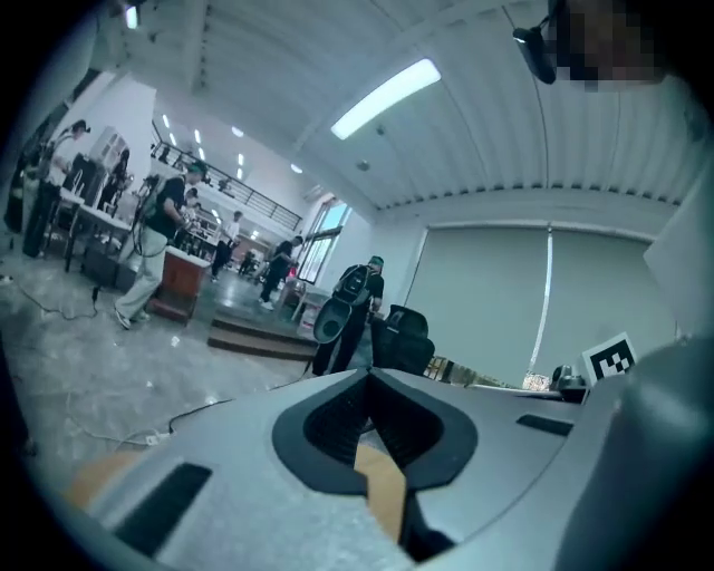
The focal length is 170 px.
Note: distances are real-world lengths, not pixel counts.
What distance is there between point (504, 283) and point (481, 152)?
1.464 m

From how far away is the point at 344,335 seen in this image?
166.5 cm

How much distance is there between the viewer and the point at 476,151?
1270 mm

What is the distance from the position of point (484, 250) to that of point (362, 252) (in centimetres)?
208.7

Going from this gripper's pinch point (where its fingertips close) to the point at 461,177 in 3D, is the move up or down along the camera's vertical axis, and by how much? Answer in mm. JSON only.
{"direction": "up", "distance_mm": 1411}

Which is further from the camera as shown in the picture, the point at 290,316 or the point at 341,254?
the point at 341,254

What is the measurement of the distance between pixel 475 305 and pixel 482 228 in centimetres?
105.8

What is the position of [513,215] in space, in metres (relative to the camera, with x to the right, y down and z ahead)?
(1.804, -0.841, 1.516)

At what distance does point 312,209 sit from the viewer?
17.454 ft

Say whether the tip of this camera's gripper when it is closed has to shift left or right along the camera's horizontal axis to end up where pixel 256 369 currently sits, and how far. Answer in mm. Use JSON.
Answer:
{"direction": "left", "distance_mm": 1058}

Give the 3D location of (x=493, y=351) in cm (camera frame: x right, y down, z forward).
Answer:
(141.3, 70.5, 147.5)

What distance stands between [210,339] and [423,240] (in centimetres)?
303.9

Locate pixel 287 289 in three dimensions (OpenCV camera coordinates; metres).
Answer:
(-1.689, 0.070, 3.638)

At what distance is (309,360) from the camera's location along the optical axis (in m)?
2.119

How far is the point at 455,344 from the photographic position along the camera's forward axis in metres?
1.789

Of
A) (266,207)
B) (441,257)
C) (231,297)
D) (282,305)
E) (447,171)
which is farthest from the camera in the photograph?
(266,207)

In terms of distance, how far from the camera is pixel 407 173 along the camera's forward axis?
79.07 inches

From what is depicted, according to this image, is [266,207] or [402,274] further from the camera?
[266,207]

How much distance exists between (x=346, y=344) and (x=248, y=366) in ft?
3.373

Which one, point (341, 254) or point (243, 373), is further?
point (341, 254)

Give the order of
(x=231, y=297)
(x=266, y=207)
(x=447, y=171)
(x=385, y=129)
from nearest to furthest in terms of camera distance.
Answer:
1. (x=385, y=129)
2. (x=447, y=171)
3. (x=231, y=297)
4. (x=266, y=207)

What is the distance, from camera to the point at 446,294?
2047 mm

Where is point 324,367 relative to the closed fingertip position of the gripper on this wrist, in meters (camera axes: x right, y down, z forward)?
(-0.406, 0.806, 1.550)

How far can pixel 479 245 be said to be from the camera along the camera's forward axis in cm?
191.2

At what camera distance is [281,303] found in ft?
11.670

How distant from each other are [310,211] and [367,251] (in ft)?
11.448

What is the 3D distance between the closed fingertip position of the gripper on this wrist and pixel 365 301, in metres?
1.537
